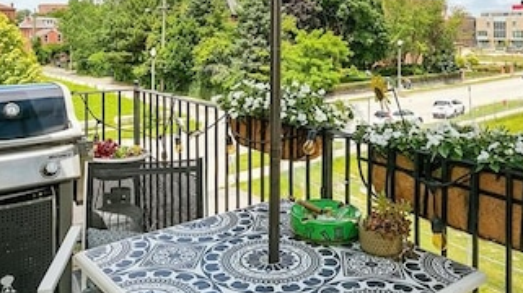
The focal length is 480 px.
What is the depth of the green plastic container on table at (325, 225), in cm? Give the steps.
Edges: (289, 220), (359, 223)
Real size ~ 21.9 cm
Size in the image = sqrt((359 - 289)**2 + (223 - 220)**2) = 70 px
Distance from the camera = focal length * real size / size in the image = 480 * 21.9 / 70 = 150.2 cm
